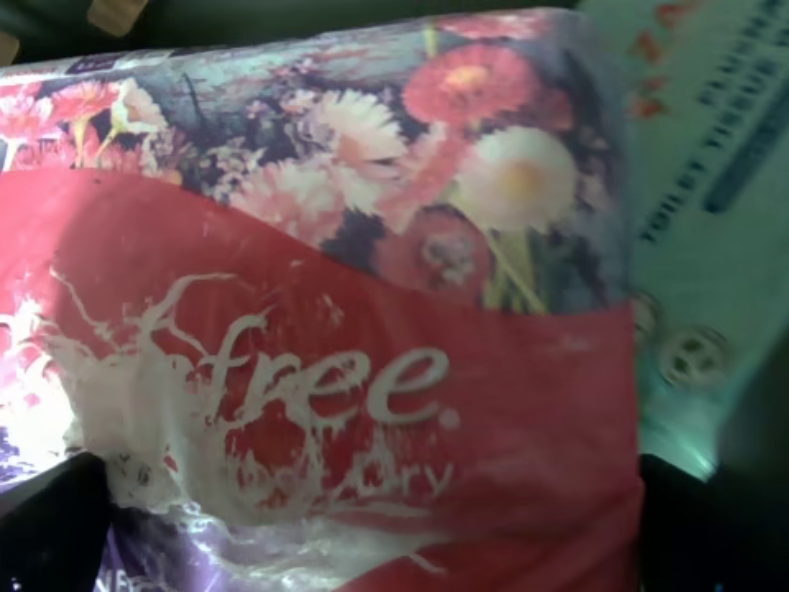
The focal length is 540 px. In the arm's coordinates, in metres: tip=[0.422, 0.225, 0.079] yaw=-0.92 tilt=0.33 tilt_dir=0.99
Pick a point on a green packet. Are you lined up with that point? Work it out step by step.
Green packet: pixel (755, 74)
Going straight down, the gripper lands at: (357, 486)
Gap right in the picture ≈ 0.074 m
Gap up in the picture ≈ 0.076 m
Picture right, in the arm's axes = (cos(yaw), sin(yaw)) = (cos(-0.92), sin(-0.92)) = (0.606, -0.796)
Picture up, in the arm's axes = (-sin(yaw), cos(yaw)) = (0.796, 0.606)
Move = gap right × picture right + gap up × picture up = 0.074 × (0.606, -0.796) + 0.076 × (0.796, 0.606) = (0.105, -0.013) m
Target = tip + move = (0.422, 0.225) + (0.105, -0.013) = (0.527, 0.212) m
Distance to move = √(0.105² + (-0.013)²) = 0.106 m
Lined up (within 0.02 m)? 0.106 ≥ 0.02, so no
